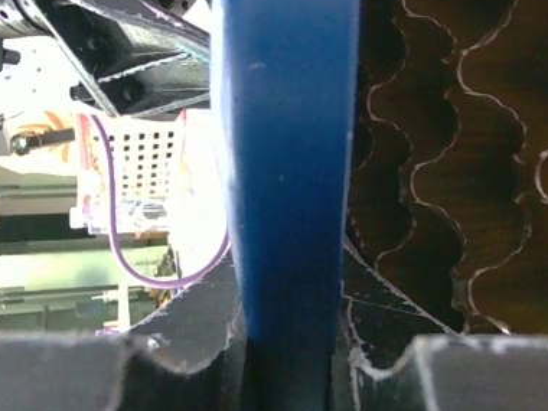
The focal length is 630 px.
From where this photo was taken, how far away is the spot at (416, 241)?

0.224 metres

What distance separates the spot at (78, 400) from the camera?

0.034 metres

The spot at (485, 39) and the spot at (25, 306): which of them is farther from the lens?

the spot at (25, 306)

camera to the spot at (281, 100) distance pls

0.063 metres

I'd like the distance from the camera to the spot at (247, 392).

0.089 metres

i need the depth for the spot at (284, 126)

0.065 metres

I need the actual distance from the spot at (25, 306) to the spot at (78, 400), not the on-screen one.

5.878 metres

